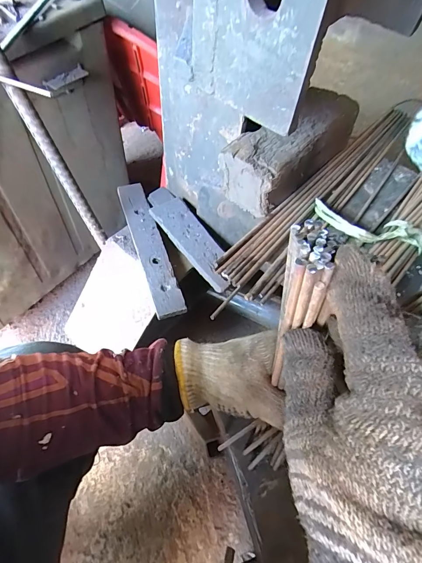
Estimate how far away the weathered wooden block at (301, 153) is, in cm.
49.6
